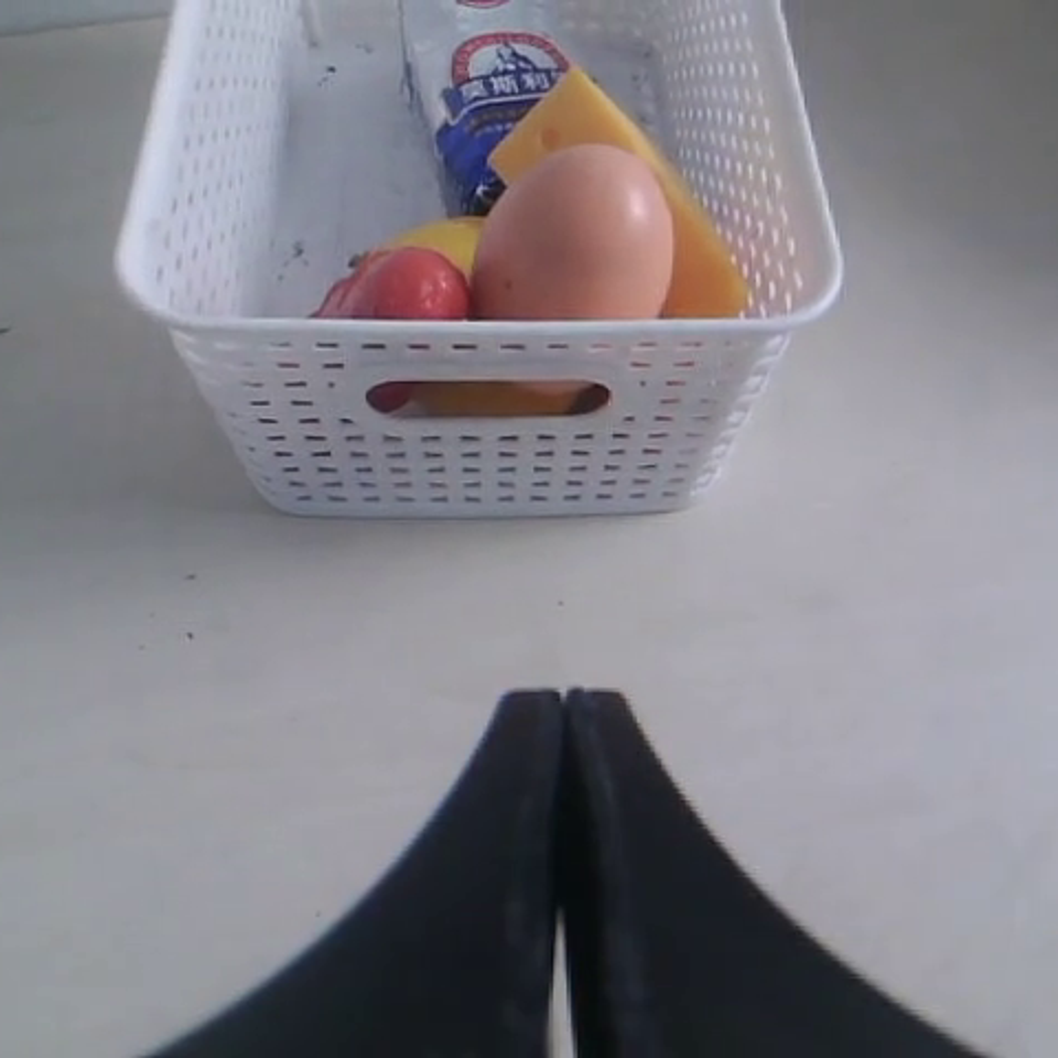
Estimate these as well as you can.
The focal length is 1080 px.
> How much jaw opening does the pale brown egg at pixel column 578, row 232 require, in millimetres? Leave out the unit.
41
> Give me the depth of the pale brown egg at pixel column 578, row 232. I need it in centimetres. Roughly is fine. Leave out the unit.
22
